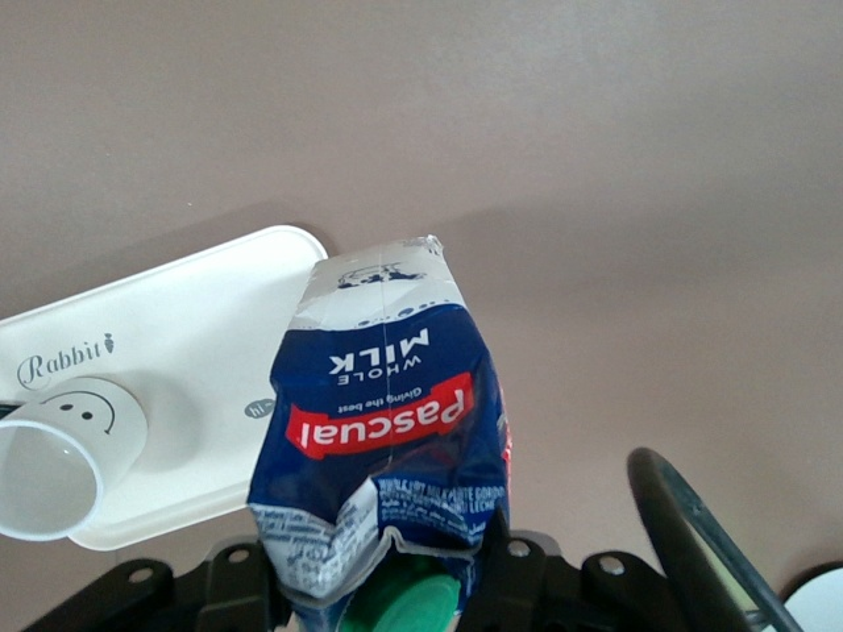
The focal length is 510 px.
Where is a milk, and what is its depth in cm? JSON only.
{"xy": [383, 396], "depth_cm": 13.4}
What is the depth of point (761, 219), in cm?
41.9
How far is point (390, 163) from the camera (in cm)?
38.5
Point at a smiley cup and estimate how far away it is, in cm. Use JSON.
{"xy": [59, 461], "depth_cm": 40.8}
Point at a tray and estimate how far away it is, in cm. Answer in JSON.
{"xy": [173, 317], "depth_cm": 40.1}
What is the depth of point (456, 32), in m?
0.362
